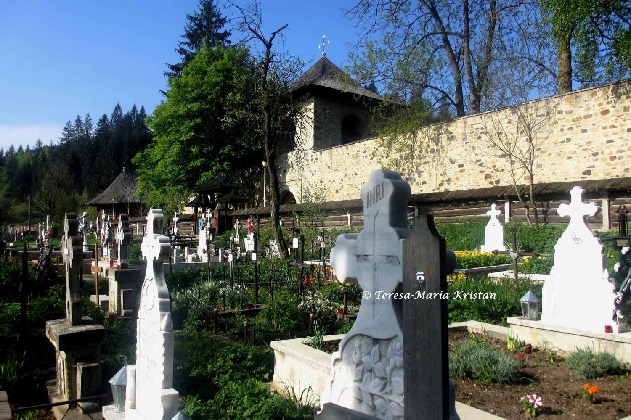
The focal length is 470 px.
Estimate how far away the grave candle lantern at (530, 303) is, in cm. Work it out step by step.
Opposite edges: (528, 290), (535, 320)
Real size ≈ 35.2 cm
Apparent size = √((535 − 528)² + (320 − 290)²) = 31 px
Distance from the camera = focal length × real size ÷ apparent size = 470 × 35.2 ÷ 31 = 533.7 cm
